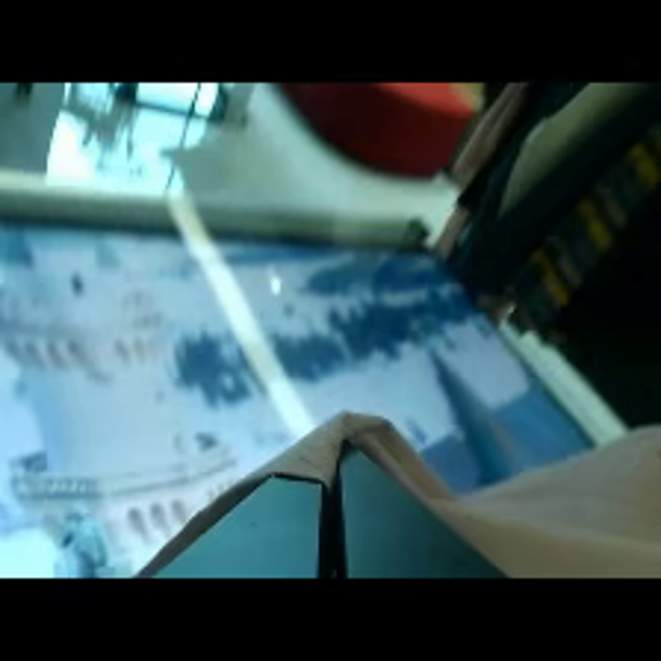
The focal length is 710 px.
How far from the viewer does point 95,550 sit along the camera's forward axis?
2.076ft

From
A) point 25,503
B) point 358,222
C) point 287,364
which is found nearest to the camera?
point 25,503

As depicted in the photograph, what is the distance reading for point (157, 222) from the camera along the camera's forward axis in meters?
1.070

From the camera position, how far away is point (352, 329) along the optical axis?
3.466ft

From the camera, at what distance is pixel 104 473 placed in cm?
69.9

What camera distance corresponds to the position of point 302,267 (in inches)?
44.60

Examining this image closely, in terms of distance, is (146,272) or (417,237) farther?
(417,237)

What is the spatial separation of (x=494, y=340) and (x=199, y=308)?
0.517 meters

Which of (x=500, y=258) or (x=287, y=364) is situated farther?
(x=500, y=258)

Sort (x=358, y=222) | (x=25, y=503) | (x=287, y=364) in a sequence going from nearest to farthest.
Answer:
(x=25, y=503) → (x=287, y=364) → (x=358, y=222)

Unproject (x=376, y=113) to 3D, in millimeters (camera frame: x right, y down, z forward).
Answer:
(140, -472, 1462)

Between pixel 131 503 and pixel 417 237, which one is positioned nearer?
pixel 131 503

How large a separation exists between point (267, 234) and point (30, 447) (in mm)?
589

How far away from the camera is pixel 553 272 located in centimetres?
131.7

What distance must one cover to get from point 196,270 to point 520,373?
1.779ft

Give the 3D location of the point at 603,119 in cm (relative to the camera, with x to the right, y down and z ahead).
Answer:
(47.2, -35.6, 113.2)

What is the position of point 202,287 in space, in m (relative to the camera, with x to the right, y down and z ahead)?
(-0.148, -0.076, 0.991)

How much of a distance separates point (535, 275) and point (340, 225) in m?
0.384

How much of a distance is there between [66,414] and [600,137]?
0.927 m

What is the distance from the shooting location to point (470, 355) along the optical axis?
1127mm

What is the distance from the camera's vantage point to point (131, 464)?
721 mm

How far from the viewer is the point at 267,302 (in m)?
1.024

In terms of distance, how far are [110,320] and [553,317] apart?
84.1 cm
